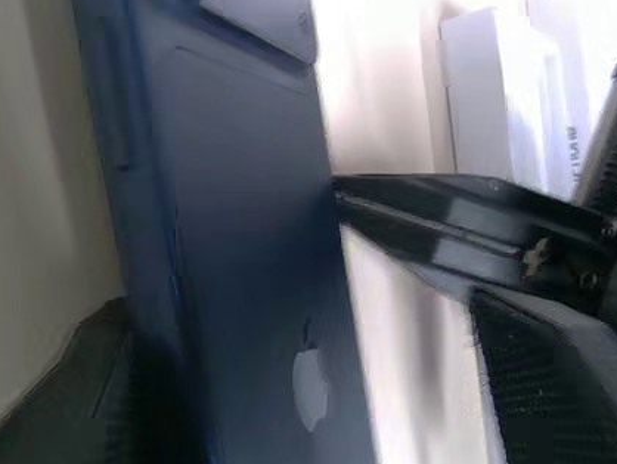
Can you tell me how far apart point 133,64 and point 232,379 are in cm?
4.5

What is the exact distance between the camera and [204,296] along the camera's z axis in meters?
0.078

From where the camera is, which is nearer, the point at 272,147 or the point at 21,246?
the point at 21,246

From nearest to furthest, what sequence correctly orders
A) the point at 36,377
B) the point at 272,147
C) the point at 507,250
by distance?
the point at 36,377
the point at 272,147
the point at 507,250

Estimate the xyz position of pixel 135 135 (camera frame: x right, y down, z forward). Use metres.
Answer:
(-0.023, -0.013, 0.075)

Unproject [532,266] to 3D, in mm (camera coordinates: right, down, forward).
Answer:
(59, 9, 157)

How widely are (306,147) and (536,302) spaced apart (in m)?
0.056

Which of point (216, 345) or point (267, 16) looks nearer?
point (216, 345)

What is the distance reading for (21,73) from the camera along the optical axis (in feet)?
0.248

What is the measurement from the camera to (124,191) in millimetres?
76

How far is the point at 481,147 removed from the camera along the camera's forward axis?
0.697ft

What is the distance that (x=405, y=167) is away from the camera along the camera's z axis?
0.178 metres

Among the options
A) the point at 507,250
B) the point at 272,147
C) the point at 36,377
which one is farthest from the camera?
the point at 507,250

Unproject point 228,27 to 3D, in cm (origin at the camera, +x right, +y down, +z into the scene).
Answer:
(-1.3, -3.4, 9.6)

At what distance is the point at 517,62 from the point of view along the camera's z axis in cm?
22.5

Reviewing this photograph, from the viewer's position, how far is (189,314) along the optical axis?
0.246 ft

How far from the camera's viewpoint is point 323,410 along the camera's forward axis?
0.114 metres

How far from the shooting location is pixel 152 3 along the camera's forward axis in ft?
0.255

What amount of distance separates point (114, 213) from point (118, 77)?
0.018 m

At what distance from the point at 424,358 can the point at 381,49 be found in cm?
9.2

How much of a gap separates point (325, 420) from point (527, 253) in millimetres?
75

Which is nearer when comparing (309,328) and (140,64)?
(140,64)
